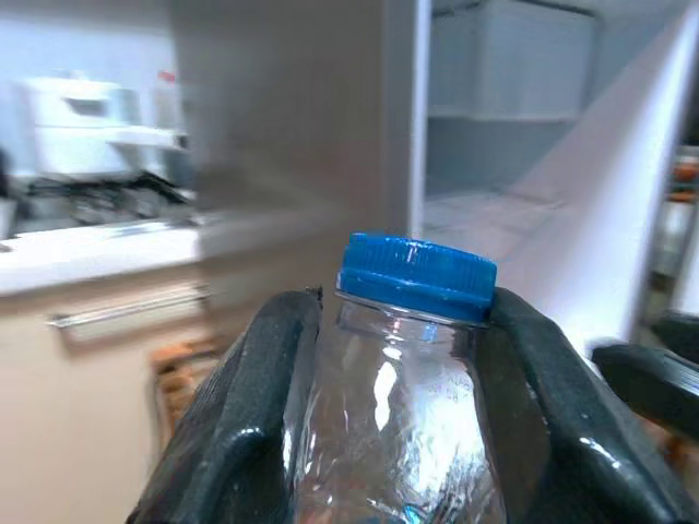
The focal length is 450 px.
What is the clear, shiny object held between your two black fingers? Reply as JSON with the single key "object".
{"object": "plastic bottle"}
How far off is the blue cap located at <415, 274> from whoever took this picture, in millimetres?
84 mm.
Give me the range from the camera to the surface at <495, 27>. [millimetres]
410 mm.
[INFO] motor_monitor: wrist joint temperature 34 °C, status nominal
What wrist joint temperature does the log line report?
The log reports a wrist joint temperature of 34 °C.
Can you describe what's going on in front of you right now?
I'm gripping a clear plastic bottle between two dark fingers, in what looks like a kitchen. Behind it is an open fridge with a pale interior, and to the left there is a light countertop with a drawer below it. The background is blurry.
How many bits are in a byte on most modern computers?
Eight bits
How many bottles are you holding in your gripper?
You're looking at one bottle in my gripper.
